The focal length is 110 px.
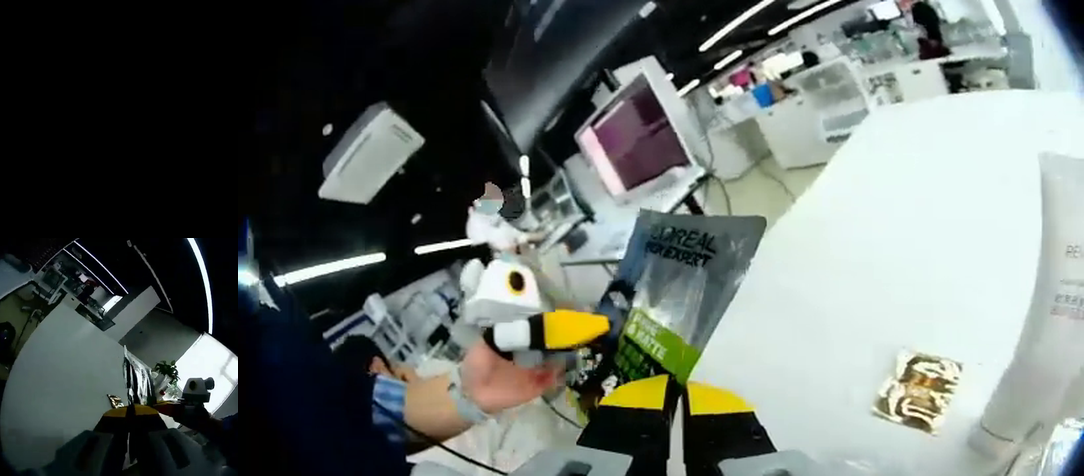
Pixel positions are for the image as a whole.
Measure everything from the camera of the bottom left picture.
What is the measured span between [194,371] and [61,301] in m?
3.632

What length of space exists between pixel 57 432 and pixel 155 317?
437.4cm

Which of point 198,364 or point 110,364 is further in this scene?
point 198,364

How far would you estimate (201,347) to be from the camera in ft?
7.451

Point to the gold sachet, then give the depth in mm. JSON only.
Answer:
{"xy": [114, 400], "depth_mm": 331}

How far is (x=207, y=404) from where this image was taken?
1.633 meters

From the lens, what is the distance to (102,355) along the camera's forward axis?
1.953ft

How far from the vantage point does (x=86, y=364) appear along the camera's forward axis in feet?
1.286

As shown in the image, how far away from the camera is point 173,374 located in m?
1.248

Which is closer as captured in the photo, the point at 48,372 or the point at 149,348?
the point at 48,372

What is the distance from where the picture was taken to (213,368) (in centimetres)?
185.8

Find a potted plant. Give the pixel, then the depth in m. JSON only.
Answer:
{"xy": [166, 371], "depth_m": 1.218}

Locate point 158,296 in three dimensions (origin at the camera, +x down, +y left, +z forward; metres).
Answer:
(-2.124, -1.333, 3.036)

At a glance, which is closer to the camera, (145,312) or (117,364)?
(117,364)

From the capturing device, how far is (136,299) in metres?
2.807

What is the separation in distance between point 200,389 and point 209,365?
2764 mm

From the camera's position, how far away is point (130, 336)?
162.65 inches

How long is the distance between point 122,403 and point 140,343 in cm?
349.6

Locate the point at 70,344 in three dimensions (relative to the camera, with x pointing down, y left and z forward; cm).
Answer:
(-5.0, 20.3, 40.3)
